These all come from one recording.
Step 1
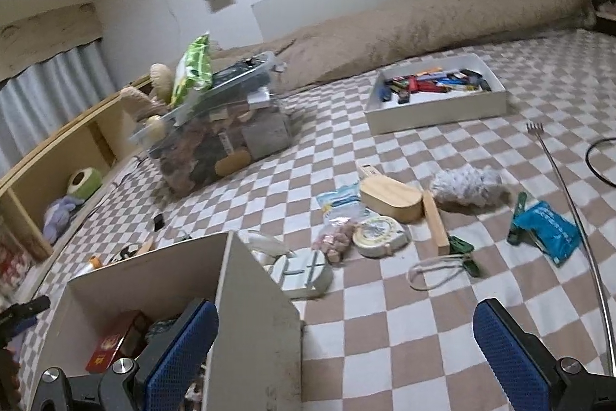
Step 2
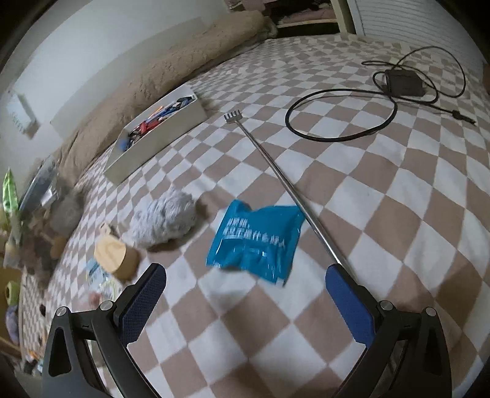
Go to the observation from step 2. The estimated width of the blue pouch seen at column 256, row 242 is 6.3 centimeters.
